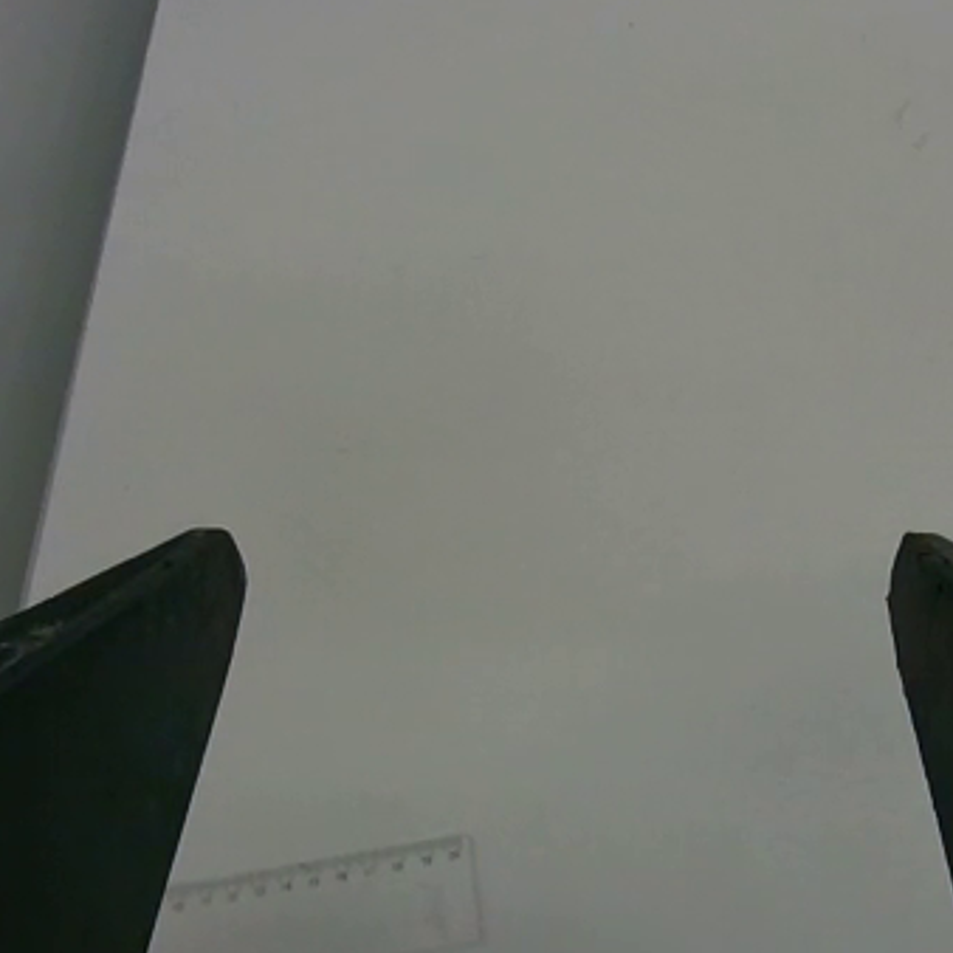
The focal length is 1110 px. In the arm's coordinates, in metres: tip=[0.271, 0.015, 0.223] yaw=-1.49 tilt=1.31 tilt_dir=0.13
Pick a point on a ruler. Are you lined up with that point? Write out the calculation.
Ruler: pixel (404, 898)
Going straight down, the gripper lands at: (723, 768)
Gap right in the image ≈ -0.106 m
Gap up in the image ≈ -0.038 m
Image right, in the arm's axes = (cos(yaw), sin(yaw)) = (cos(-1.49), sin(-1.49)) = (0.081, -0.997)
Image up, in the arm's axes = (-sin(yaw), cos(yaw)) = (0.997, 0.081)
Move = gap right * image right + gap up * image up = -0.106 * (0.081, -0.997) + (-0.038) * (0.997, 0.081) = (-0.046, 0.103) m
Goal = tip + move = (0.271, 0.015) + (-0.046, 0.103) = (0.225, 0.118) m
Distance to move = sqrt((-0.046)^2 + 0.103^2) = 0.113 m
Lined up (within 0.02 m)? 0.113 >= 0.02, so no
